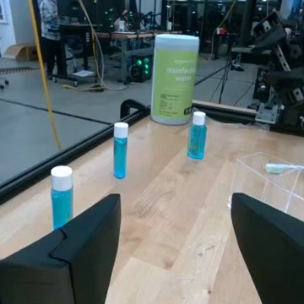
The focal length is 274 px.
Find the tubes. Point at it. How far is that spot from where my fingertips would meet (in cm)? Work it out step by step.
Where the fingertips would meet: at (174, 202), depth: about 11.0 cm
Tubes: at (121, 151), depth: about 45.5 cm
Ahead = object depth - fingertip depth = 45.5 - 11.0 = 34.5 cm
Right of the fingertips: about -5.7 cm
Down from the fingertips: about -2.4 cm
Straight-line distance = sqrt(ahead^2 + right^2 + down^2) = sqrt(34.5^2 + (-5.7)^2 + (-2.4)^2) = 35.0 cm
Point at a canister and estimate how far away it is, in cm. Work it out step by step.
Position in the image: (175, 66)
Edges: (170, 124), (177, 35)
Span in the image = sqrt((177 - 170)^2 + (124 - 35)^2) = 89 px
True span: about 21.3 cm
Distance = focal length * true span / span in the image = 274 * 21.3 / 89 = 65.6 cm
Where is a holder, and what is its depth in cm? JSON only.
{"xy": [273, 181], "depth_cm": 48.6}
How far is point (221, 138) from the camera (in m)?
0.660
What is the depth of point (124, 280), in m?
0.293
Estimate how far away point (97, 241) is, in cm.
7.5
